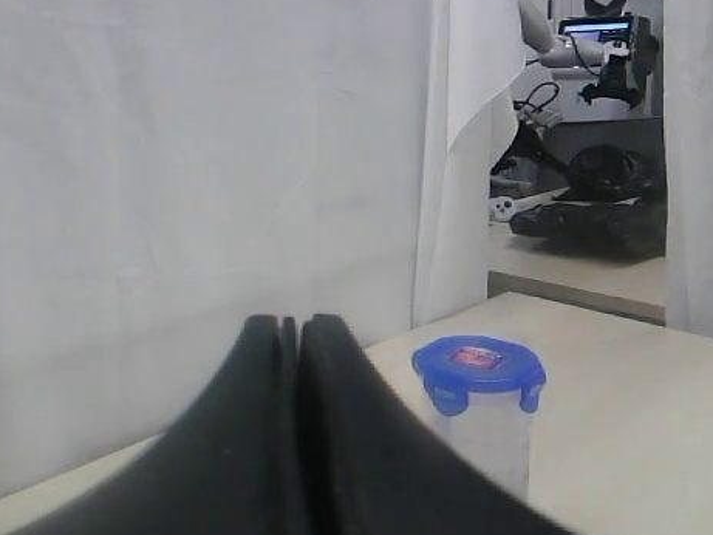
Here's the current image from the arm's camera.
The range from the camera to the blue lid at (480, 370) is 21.1 inches.
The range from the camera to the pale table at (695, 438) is 30.8 inches.
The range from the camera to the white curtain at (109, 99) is 27.7 inches.
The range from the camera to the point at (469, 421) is 21.3 inches.
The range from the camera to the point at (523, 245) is 59.7 inches.
